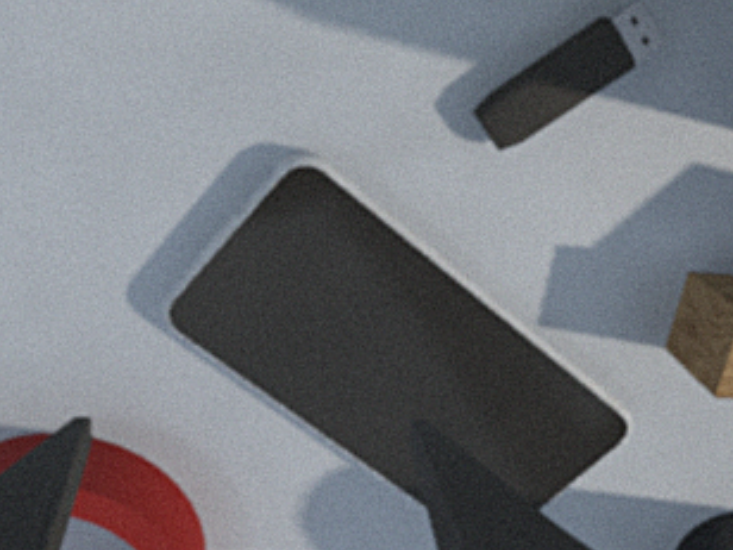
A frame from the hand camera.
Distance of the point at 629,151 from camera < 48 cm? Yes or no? yes
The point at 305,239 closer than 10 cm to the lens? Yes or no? no
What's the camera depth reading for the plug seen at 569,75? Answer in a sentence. The distance from the camera to the plug seen at 569,75 is 19.1 cm.
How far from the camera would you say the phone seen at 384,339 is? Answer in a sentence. The distance between the lens and the phone seen at 384,339 is 21.7 cm.
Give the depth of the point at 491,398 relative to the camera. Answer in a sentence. The point at 491,398 has a depth from the camera of 23.1 cm.
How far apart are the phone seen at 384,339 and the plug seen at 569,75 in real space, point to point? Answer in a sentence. The Euclidean distance from the phone seen at 384,339 to the plug seen at 569,75 measures 9.0 cm.
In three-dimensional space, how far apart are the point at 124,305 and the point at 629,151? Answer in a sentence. From the point at 124,305 to the point at 629,151 it is 15.4 cm.
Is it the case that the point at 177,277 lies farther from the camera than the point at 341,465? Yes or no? no
